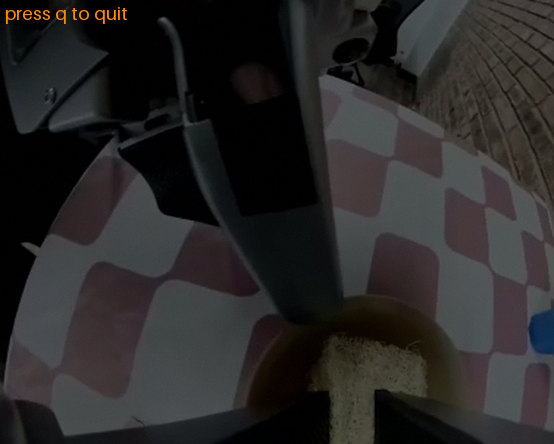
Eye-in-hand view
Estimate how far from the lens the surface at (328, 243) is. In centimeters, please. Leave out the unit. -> 6.2
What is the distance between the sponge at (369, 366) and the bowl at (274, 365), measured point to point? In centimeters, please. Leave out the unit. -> 5.3
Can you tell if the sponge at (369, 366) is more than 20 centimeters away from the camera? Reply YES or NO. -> NO
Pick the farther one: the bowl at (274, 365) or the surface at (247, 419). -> bowl at (274, 365)
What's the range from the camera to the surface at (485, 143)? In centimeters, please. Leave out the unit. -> 49.9
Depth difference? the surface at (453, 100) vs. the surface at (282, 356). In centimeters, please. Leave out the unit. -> 74.6
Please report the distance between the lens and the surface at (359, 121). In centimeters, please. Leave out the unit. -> 25.3
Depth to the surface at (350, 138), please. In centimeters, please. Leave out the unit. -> 23.4
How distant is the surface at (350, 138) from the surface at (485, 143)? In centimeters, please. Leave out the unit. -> 62.8
